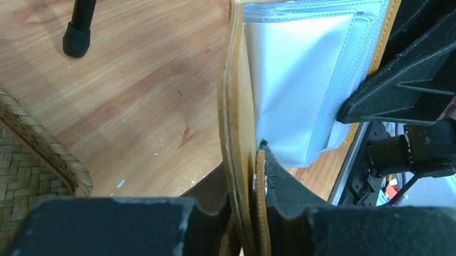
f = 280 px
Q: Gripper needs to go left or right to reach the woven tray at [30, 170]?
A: That's left.
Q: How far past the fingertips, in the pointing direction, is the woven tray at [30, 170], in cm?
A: The woven tray at [30, 170] is 0.8cm ahead.
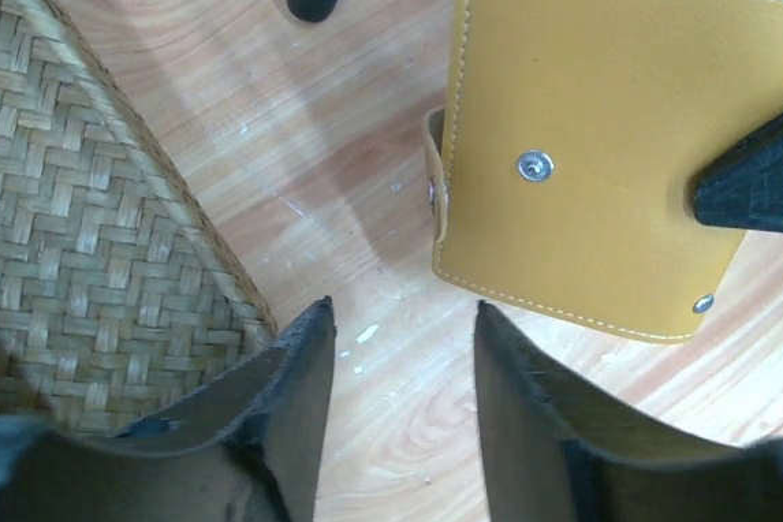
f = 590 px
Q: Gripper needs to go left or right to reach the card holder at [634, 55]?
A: That's right.
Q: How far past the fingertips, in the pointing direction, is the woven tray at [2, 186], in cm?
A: The woven tray at [2, 186] is 4.8cm ahead.
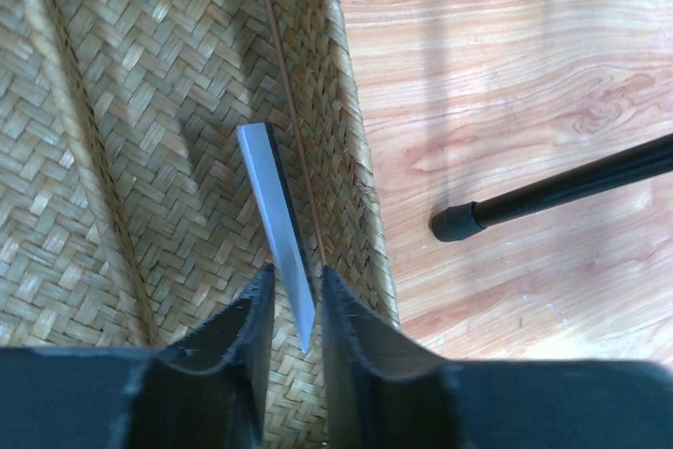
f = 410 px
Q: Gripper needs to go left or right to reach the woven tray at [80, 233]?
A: That's left.
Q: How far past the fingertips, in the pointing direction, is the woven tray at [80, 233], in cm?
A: The woven tray at [80, 233] is 1.8cm ahead.
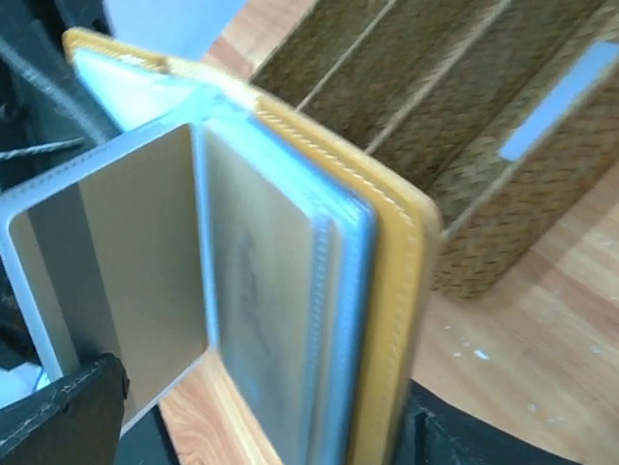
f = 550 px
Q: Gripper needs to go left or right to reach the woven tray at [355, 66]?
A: That's right.
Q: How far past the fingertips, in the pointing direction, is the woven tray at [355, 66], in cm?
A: The woven tray at [355, 66] is 28.8cm ahead.
